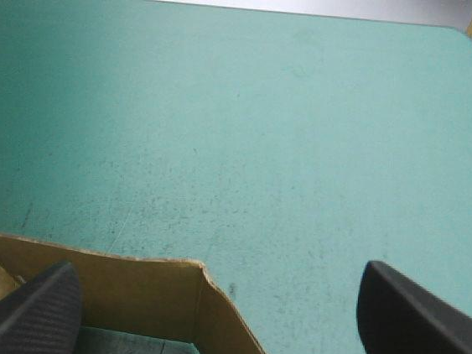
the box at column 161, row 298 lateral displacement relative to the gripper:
left 3.5cm
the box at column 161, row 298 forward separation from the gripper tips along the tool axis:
12.6cm
